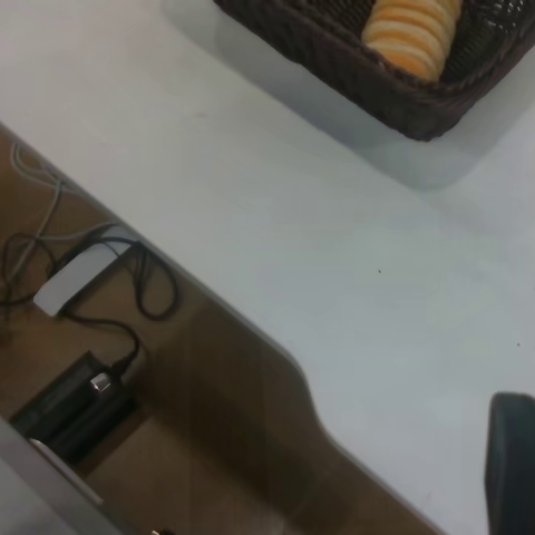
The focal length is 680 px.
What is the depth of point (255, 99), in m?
0.521
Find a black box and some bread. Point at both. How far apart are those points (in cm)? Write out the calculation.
Black box: pixel (77, 407), depth: about 116.4 cm
Bread: pixel (412, 33), depth: about 48.0 cm
Gap in the image plane: about 64.4 cm
Depth gap = 116.4 - 48.0 = 68.4 cm
Straight-line distance = sqrt(gap in the image plane^2 + depth gap^2) = sqrt(64.4^2 + 68.4^2) = 93.9 cm
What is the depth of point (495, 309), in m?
0.455
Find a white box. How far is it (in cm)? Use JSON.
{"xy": [77, 279], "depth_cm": 133.5}
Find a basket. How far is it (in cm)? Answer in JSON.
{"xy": [331, 50], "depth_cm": 44.3}
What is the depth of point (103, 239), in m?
1.377
